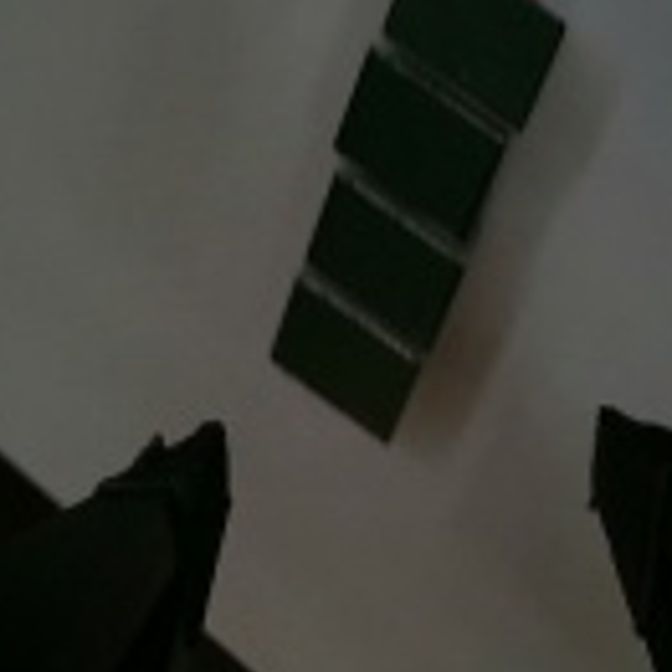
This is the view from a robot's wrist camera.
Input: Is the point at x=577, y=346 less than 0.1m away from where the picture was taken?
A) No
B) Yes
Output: A)
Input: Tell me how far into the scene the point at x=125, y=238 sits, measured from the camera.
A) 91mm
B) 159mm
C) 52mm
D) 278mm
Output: D)
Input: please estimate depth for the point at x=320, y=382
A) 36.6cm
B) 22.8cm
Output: B)
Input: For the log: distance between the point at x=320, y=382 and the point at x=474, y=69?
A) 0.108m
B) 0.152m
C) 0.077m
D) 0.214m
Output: C)
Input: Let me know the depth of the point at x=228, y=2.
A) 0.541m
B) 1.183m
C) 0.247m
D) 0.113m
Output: C)
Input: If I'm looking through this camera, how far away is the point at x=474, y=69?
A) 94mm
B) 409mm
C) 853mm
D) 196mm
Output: D)
